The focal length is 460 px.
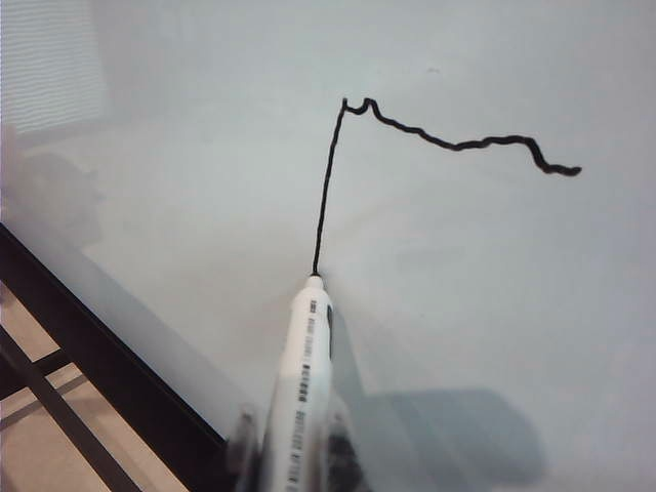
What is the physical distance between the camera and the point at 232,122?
0.619 ft

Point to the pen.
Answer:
[303, 369]

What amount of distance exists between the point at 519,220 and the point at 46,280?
50.2cm

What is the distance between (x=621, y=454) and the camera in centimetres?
12.8

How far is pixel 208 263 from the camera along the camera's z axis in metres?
0.247

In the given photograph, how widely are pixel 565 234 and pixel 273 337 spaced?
15.1 centimetres

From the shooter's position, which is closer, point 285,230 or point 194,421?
point 285,230

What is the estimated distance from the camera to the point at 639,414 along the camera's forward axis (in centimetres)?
12.1

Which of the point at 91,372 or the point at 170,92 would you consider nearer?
the point at 170,92

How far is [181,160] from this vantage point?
0.226 metres

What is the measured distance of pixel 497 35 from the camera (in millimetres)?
110

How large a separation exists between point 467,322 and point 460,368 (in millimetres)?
19

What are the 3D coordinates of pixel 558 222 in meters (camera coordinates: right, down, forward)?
(0.056, -0.005, 0.117)

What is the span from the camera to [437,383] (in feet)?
0.545

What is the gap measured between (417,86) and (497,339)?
0.078 meters

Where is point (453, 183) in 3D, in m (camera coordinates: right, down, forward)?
(0.034, -0.017, 0.132)

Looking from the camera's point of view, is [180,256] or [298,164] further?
[180,256]

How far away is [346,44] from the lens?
0.456ft
